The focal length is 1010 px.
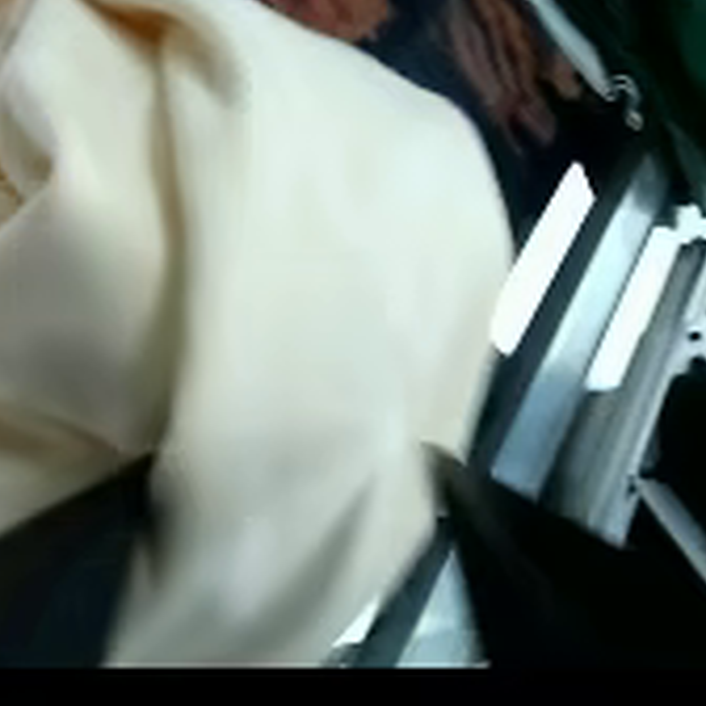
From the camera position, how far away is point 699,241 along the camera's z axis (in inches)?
31.62

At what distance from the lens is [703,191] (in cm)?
79.2

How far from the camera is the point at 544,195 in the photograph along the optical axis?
66.8cm

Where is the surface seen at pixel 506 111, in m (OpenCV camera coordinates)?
(0.098, -0.155, 0.649)

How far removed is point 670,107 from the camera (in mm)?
743

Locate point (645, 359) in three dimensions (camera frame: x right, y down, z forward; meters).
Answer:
(0.205, 0.004, 0.726)

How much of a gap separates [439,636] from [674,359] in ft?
0.964

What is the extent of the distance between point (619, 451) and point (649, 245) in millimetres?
172

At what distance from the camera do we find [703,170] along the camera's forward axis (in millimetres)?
780

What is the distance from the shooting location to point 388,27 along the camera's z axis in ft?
1.890

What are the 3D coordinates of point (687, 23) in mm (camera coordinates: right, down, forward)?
(227, -225, 697)

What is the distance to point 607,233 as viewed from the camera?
0.713 metres

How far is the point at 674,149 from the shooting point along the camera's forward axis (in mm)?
783

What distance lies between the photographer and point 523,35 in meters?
0.670

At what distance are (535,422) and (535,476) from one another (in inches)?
1.32

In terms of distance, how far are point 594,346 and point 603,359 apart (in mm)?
14

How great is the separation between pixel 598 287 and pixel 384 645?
11.97 inches

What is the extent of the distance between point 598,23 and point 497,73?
0.369ft
